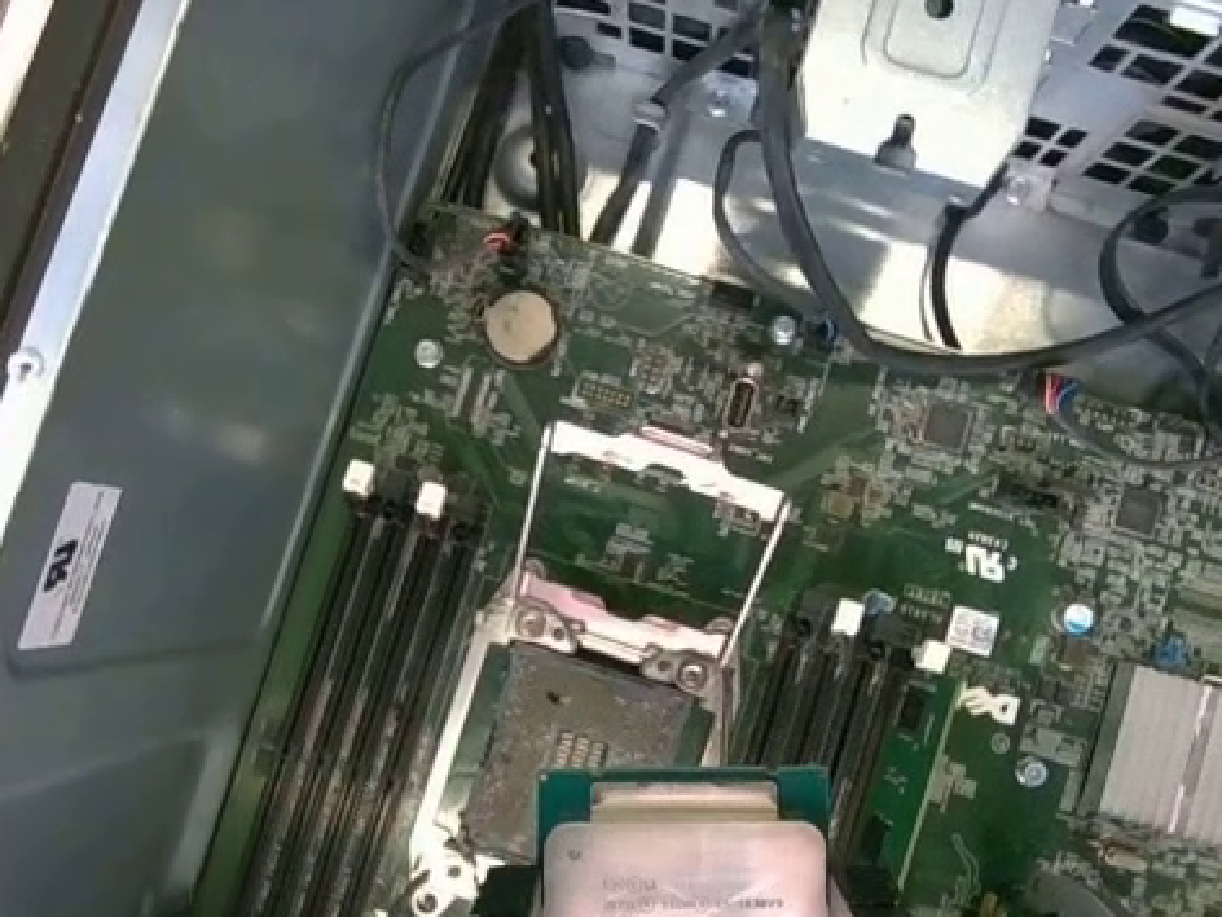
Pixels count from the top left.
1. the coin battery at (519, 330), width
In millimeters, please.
22 millimeters
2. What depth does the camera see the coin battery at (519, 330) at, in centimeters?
28.7 centimeters
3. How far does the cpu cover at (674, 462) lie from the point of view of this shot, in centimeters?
24.1 centimeters
